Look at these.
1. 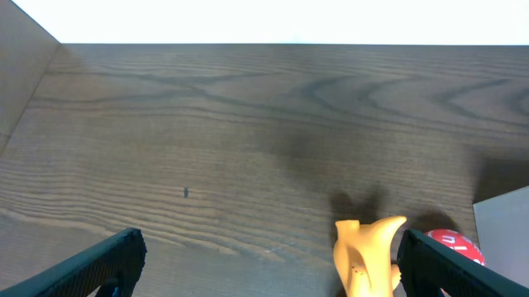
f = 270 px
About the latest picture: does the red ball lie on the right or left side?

right

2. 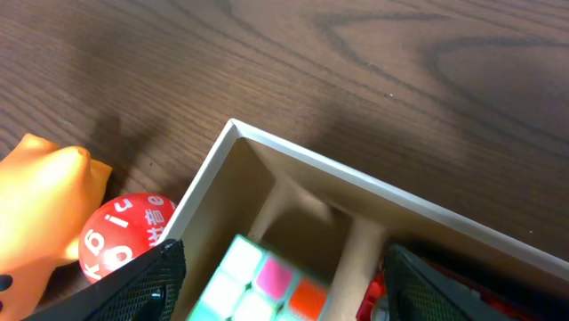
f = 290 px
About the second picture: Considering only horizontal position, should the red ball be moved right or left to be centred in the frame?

right

